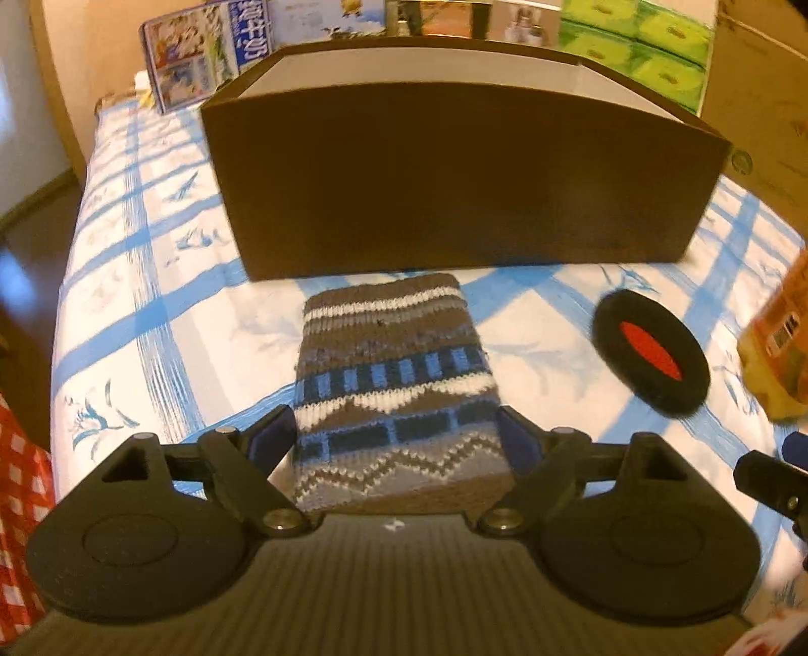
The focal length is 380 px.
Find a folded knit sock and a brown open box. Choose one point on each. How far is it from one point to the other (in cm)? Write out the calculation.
Folded knit sock: pixel (399, 384), depth ≈ 14.9 cm
Brown open box: pixel (455, 177), depth ≈ 18.6 cm
Difference across the image ≈ 10.5 cm
Depth difference = 18.6 - 14.9 = 3.7 cm
Total distance = √(difference across the image² + depth difference²) = √(10.5² + 3.7²) = 11.1 cm
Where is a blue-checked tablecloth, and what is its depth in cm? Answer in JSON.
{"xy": [152, 313], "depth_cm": 21.4}
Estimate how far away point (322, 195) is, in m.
0.189
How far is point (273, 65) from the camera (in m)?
0.273
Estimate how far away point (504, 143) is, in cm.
17.2
